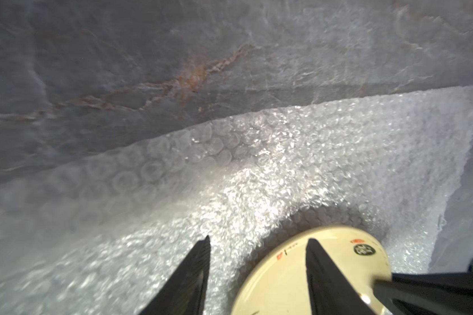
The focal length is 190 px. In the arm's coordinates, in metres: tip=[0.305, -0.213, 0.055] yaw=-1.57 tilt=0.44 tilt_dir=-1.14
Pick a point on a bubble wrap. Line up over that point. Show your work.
Bubble wrap: at (89, 231)
Where the gripper would land: (226, 201)
Gap right in the image ≈ -0.079 m
Gap up in the image ≈ 0.001 m
Image right, in the arm's axes = (cos(yaw), sin(yaw)) = (cos(-1.57), sin(-1.57)) = (0.001, -1.000)
Image up, in the arm's axes = (-sin(yaw), cos(yaw)) = (1.000, 0.001)
Move = gap right × image right + gap up × image up = -0.079 × (0.001, -1.000) + 0.001 × (1.000, 0.001) = (0.001, 0.079) m
Target = tip + move = (0.305, -0.213) + (0.001, 0.079) = (0.306, -0.134) m
Length of the move = √(0.001² + 0.079²) = 0.079 m
Lined up already (within 0.02 m)? 0.079 ≥ 0.02, so no
